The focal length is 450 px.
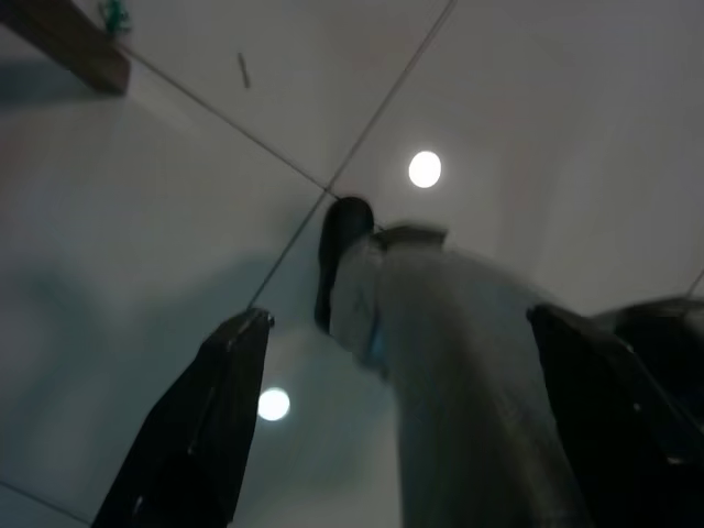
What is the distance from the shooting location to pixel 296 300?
0.62 metres

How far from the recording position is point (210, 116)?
57.9cm

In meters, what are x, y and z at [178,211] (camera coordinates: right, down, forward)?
(-0.234, -0.068, 0.589)

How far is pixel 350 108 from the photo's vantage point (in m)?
0.61

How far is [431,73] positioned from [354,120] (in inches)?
5.26

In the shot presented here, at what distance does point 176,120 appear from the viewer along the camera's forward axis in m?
0.58

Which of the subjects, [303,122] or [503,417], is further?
[303,122]

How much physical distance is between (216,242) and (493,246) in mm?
390

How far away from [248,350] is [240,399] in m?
0.01

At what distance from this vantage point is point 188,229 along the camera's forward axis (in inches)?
23.38

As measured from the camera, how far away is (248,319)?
10.1 centimetres

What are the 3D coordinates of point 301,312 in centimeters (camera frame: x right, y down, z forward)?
(-7.6, 6.9, 62.3)

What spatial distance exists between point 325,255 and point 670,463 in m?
0.53

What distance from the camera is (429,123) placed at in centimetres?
63.1

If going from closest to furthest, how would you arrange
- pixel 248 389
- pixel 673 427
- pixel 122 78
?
1. pixel 673 427
2. pixel 248 389
3. pixel 122 78

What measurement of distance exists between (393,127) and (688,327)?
42.8cm

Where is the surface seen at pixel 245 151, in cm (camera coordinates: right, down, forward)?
(-14.6, -14.8, 59.0)

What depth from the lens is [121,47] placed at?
21.36 inches

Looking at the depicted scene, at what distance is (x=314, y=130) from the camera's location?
599mm

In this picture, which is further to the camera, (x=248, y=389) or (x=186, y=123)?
(x=186, y=123)

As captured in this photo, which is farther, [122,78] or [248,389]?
[122,78]

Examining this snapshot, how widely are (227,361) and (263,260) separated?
53.8cm

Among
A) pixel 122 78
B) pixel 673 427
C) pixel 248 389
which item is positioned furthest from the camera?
pixel 122 78
